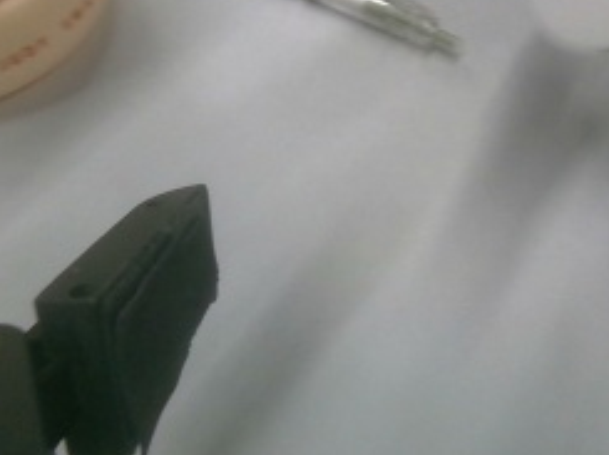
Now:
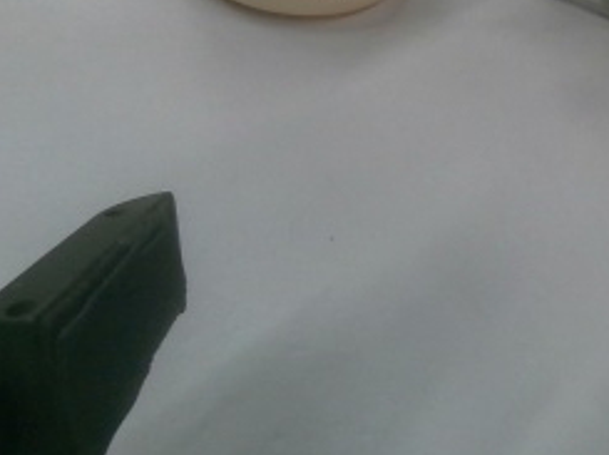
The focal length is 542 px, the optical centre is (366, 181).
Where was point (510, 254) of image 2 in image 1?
[219, 434]
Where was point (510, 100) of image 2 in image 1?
[236, 191]
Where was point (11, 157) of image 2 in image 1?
out of view
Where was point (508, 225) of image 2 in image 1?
[219, 390]
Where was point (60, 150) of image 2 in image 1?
out of view
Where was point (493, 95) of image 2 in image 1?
[214, 188]
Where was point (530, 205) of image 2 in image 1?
[249, 352]
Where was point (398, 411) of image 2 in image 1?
out of view
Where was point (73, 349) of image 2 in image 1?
on the gripper
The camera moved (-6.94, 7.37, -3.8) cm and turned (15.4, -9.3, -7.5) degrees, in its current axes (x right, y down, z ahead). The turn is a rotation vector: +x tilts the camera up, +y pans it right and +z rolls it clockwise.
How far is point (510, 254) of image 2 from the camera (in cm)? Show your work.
Match in image 1: (219, 434)
Lens distortion: small
With the camera's turn undone = (219, 434) rotated by (-15.4, 9.3, 7.5) degrees = (247, 606)
Disparity in y = 606 - 254 = 352 px
Pixels from centre = 606 - 181 = 425 px
Depth = (focal length × move down - pixels from centre × move ahead) / disparity = (542 × 7.37 - 425 × (-3.8)) / 352 = (3994.54 - (-1615)) / 352 = 5609.54 / 352 = 15.9 cm
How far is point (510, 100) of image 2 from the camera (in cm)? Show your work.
Match in image 1: (236, 191)
Lens distortion: small
With the camera's turn undone = (236, 191) rotated by (-15.4, 9.3, 7.5) degrees = (314, 327)
Disparity in y = 327 - 100 = 227 px
Pixels from centre = 327 - 181 = 146 px
Depth = (focal length × move down - pixels from centre × move ahead) / disparity = (542 × 7.37 - 146 × (-3.8)) / 227 = (3994.54 - (-554.8)) / 227 = 4549.34 / 227 = 20.0 cm
